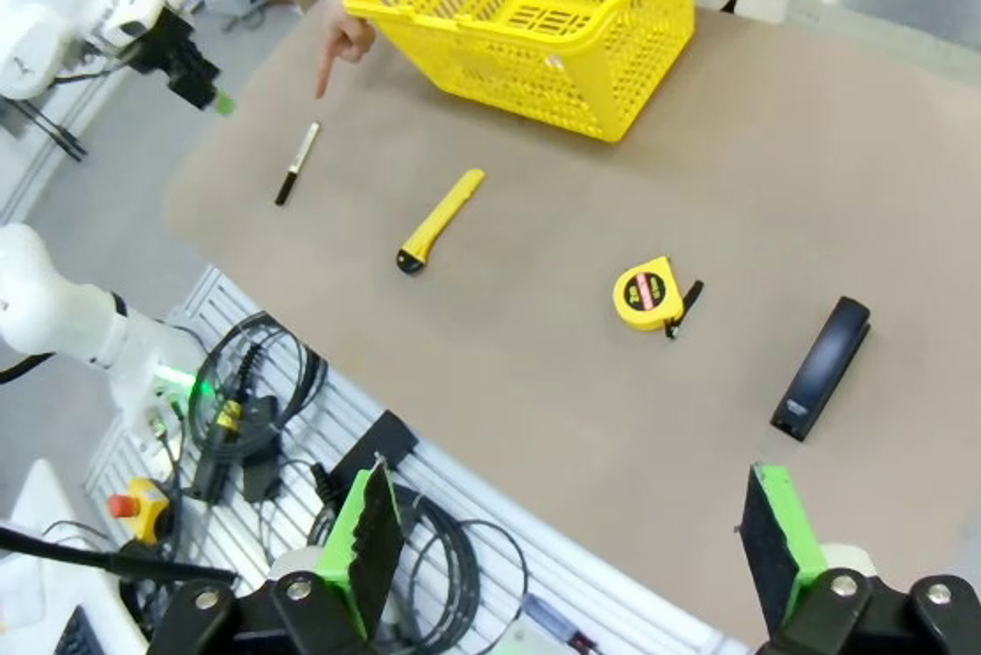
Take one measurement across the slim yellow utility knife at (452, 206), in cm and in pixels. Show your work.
Actual size: about 14.6 cm
Edge pixels: (403, 269), (481, 171)
Size in pixels = sqrt((481 - 403)^2 + (269 - 171)^2) = 125 px
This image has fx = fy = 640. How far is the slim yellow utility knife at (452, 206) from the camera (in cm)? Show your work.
Distance = focal length * actual size / size in pixels = 640 * 14.6 / 125 = 74.8 cm
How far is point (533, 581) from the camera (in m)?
0.602
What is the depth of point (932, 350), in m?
0.465
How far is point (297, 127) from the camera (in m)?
0.968
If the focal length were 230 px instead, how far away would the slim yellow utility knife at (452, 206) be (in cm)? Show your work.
Distance = focal length * actual size / size in pixels = 230 * 14.6 / 125 = 26.9 cm
